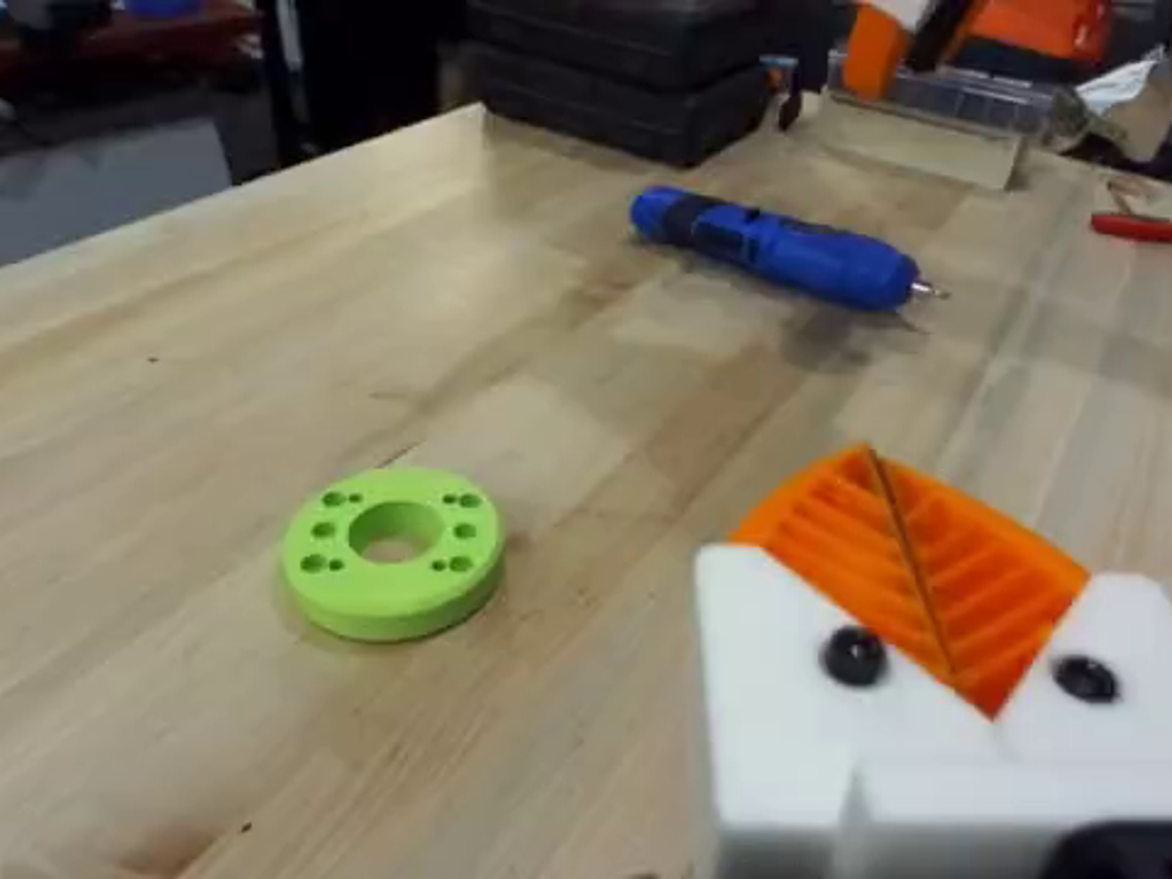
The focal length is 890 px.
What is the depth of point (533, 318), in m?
0.56
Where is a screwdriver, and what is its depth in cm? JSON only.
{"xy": [843, 267], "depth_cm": 57.6}
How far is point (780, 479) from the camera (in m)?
0.45
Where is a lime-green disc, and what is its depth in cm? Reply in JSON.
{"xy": [421, 511], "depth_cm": 38.9}
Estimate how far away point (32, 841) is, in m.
0.28
